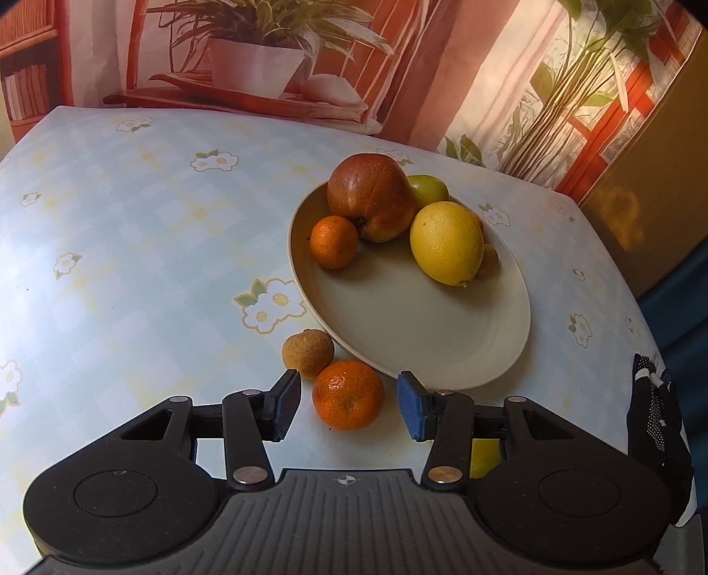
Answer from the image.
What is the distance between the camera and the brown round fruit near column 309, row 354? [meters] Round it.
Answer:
around 0.17 m
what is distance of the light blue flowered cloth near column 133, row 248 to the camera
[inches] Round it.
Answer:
around 8 in
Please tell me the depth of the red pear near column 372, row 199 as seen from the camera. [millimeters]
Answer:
around 218 mm
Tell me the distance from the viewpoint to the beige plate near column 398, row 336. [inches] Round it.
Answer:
around 9 in
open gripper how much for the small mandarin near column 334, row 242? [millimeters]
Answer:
around 33 mm
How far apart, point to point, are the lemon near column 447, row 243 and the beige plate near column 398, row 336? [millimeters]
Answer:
around 72 mm
